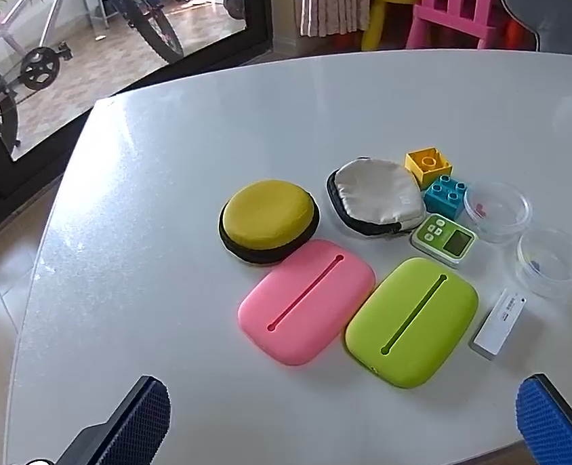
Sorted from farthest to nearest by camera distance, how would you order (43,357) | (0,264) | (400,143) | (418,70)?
(0,264)
(418,70)
(400,143)
(43,357)

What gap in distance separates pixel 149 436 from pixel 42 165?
1.451 metres

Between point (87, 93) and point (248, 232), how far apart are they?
63.73 inches

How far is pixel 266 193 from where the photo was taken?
0.342 metres

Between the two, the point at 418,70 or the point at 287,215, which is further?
the point at 418,70

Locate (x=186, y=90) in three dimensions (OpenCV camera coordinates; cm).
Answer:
(-14.2, -19.7, 54.8)

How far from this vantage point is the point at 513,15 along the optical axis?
70.0 cm

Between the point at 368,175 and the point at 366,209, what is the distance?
43mm

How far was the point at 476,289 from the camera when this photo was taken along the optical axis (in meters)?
0.291

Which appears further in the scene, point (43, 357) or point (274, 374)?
point (43, 357)

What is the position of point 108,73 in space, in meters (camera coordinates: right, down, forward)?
(-0.824, -0.728, 1.689)

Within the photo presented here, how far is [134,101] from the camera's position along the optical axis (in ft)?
1.804

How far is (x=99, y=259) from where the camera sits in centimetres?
35.6

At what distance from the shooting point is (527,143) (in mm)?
407

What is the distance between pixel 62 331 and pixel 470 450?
1.056 ft

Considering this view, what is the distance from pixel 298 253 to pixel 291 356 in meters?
0.084

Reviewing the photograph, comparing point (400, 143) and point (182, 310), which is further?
point (400, 143)

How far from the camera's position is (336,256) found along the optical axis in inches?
12.11

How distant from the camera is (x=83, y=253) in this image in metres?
0.364

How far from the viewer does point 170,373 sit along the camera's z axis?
0.276 m

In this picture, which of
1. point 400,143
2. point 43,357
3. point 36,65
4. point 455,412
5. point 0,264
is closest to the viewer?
point 455,412

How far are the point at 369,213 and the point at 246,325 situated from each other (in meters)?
0.132

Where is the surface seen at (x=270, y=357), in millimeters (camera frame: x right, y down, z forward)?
(-12, 85, 277)
